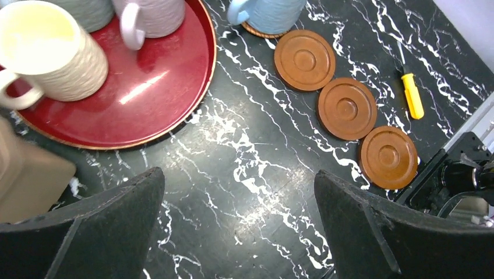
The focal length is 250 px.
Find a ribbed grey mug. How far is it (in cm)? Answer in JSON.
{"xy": [95, 18], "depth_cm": 35.3}
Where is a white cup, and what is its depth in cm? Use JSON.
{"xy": [52, 55], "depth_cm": 30.5}
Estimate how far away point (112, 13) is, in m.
0.38
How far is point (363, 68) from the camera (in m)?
0.45
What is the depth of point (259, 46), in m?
0.42
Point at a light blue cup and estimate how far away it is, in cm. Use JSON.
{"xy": [271, 15], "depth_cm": 37.6}
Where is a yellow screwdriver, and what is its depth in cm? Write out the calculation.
Pixel: (412, 95)
Edge pixels: (398, 42), (419, 119)
Size in the image = sqrt((419 - 398)**2 + (119 - 42)**2) = 80 px
Real size ~ 15.3 cm
Depth = focal length * real size / size in the image = 250 * 15.3 / 80 = 47.8 cm
